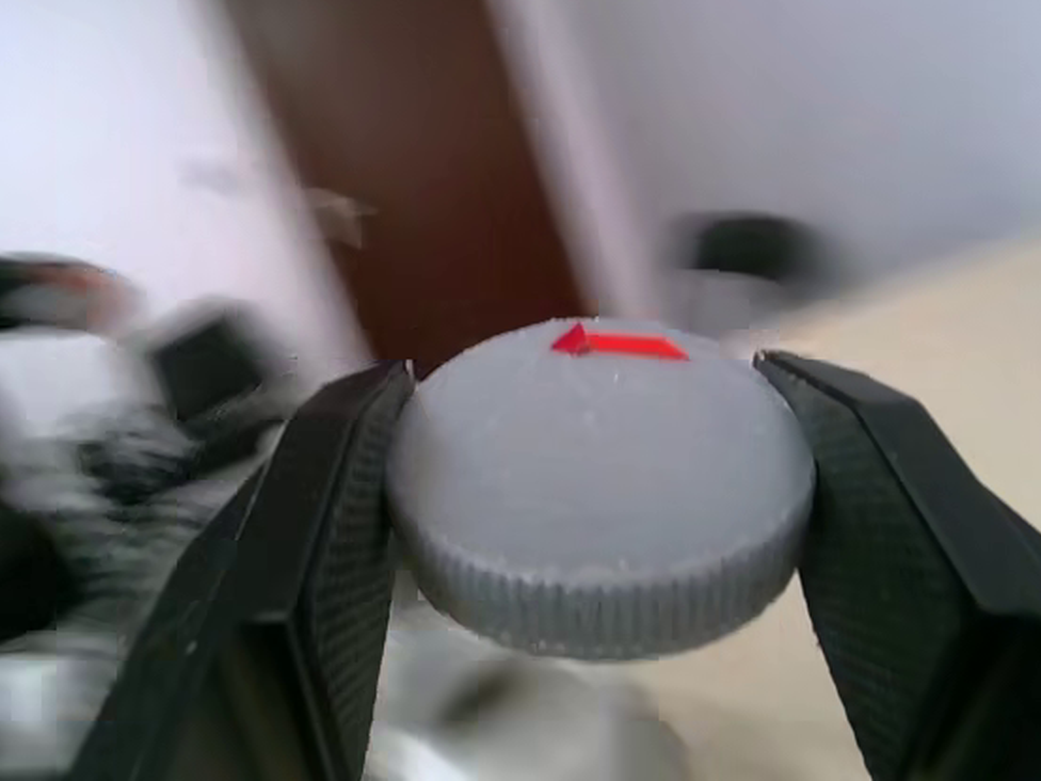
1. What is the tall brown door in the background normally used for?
It is normally used to open or close off the entrance to a room.
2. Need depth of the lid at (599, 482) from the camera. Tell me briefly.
The estimated depth of the lid at (599, 482) from the camera is 0.081 m.
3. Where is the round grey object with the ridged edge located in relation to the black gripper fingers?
Between the two fingers
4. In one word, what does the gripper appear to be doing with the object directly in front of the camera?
Grasping
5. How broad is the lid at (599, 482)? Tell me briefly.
The physical width of the lid at (599, 482) comes out to 0.046 m.
